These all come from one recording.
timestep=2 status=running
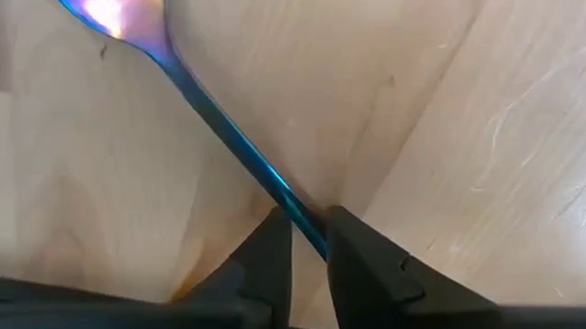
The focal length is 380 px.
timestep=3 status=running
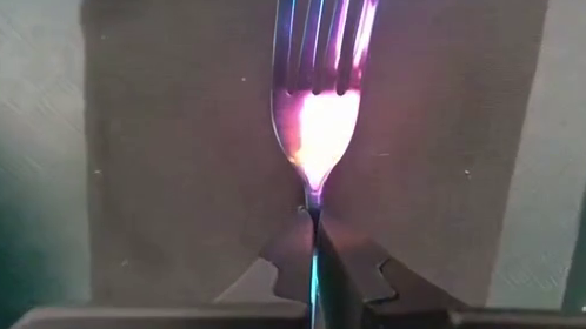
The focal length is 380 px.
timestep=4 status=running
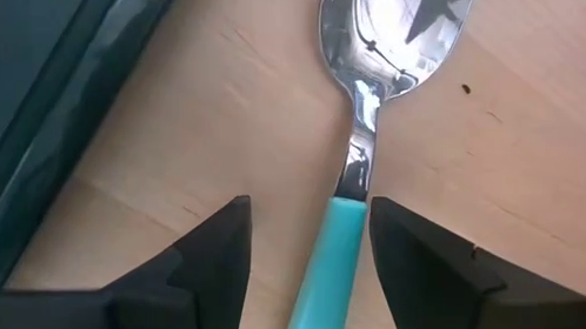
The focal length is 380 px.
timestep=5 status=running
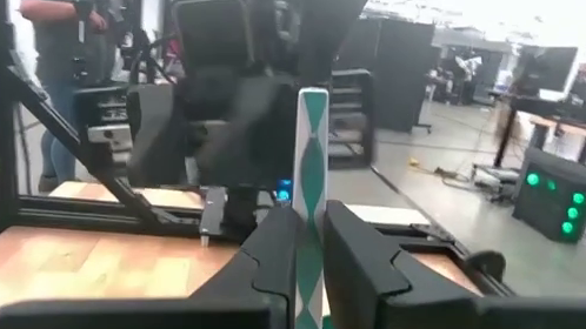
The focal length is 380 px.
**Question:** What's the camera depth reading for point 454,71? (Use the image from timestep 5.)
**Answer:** 475.8cm

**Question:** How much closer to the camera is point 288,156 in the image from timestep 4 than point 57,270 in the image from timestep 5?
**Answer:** 36.5cm

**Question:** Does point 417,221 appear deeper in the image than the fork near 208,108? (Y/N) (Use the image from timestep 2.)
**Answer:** Y

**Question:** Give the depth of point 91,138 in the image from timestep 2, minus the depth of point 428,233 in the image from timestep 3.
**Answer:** -3.1cm

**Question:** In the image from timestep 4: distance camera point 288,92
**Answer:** 9.8cm

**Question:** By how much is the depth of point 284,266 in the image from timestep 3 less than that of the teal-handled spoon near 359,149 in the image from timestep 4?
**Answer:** 3.1cm

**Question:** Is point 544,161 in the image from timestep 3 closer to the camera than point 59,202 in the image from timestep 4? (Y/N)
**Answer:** N

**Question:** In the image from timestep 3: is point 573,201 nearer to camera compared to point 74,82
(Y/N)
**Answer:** N

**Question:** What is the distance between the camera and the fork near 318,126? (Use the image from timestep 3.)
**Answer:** 10.2cm

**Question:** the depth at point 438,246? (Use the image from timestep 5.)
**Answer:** 67.0cm

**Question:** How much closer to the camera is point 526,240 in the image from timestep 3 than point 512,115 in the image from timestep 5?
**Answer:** 413.9cm

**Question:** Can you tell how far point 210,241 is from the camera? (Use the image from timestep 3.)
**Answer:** 10.8cm

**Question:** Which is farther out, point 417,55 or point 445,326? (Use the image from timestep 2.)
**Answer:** Point 417,55

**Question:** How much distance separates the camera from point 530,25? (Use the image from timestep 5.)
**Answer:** 437.7cm

